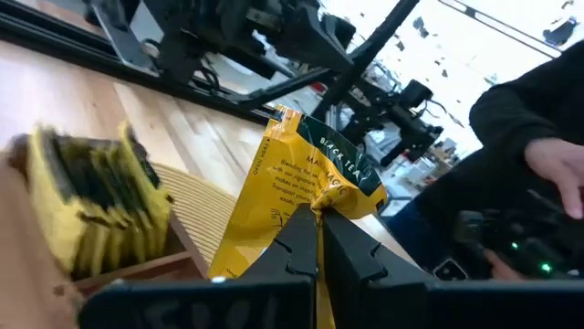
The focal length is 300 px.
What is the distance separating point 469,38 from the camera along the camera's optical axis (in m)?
3.522

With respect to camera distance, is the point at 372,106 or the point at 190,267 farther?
the point at 372,106

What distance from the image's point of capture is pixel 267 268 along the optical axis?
0.063 meters

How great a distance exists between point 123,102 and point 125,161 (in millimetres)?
241

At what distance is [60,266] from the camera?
12.5 centimetres

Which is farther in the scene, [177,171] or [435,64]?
[435,64]

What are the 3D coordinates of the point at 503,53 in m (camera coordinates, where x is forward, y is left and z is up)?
(3.350, -2.390, 1.303)

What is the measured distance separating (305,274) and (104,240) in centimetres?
10.5

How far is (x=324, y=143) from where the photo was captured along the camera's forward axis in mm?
112

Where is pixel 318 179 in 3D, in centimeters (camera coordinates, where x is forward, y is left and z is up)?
(11.0, -0.9, -0.5)

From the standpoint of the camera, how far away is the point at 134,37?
0.464 meters

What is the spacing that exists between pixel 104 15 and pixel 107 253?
0.483 meters

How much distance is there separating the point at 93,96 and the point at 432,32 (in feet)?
14.603

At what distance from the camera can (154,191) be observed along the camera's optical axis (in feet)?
0.472

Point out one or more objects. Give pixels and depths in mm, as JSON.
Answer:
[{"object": "yellow tea sachet", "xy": [297, 174], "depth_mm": 111}]

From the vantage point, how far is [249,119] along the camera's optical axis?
0.578 meters

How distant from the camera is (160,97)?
1.389 feet

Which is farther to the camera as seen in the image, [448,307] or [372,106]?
[372,106]
